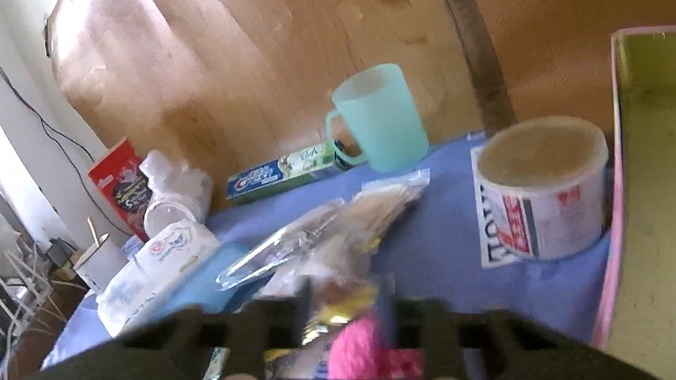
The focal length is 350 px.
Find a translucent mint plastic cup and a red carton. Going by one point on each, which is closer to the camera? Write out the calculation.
Translucent mint plastic cup: pixel (374, 102), depth ≈ 33.9 cm
Red carton: pixel (117, 176), depth ≈ 47.4 cm
Comparison: 33.9 < 47.4
Answer: translucent mint plastic cup
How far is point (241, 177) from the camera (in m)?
0.520
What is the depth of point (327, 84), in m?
0.448
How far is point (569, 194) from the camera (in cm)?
15.2
